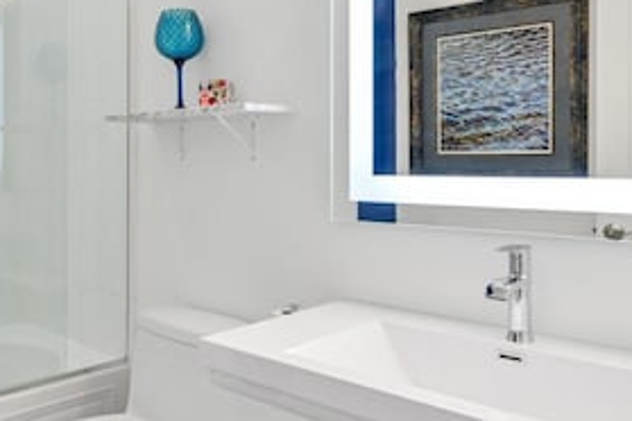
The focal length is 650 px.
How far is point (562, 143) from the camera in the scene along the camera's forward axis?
4.39 ft

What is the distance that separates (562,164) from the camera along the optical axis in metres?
1.35

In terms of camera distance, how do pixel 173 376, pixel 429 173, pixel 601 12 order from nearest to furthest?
pixel 601 12
pixel 429 173
pixel 173 376

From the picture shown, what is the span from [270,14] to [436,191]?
0.68 metres

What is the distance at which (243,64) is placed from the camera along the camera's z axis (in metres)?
1.86

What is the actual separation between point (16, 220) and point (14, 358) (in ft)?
1.52

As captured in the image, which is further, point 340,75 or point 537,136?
point 340,75

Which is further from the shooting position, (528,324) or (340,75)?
(340,75)

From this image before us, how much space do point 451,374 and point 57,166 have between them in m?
1.50

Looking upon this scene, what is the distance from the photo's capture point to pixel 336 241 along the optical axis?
1.68m

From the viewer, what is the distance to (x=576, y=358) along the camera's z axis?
124 centimetres

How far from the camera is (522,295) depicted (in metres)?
1.31

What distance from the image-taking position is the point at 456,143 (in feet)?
4.84

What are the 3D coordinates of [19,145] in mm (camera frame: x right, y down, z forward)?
(-1023, -221, 2098)

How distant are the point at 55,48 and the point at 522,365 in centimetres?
176

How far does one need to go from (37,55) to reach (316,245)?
1.21m

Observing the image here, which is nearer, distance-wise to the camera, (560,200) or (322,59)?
(560,200)

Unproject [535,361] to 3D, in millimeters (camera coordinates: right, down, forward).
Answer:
(373, 262, 1277)

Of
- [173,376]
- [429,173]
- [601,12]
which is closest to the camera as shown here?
[601,12]

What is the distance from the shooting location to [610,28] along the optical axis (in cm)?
126

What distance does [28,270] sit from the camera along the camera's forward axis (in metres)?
2.16

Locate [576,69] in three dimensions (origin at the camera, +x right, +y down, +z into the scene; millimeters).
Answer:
(465, -266, 1302)

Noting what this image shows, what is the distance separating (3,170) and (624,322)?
180cm
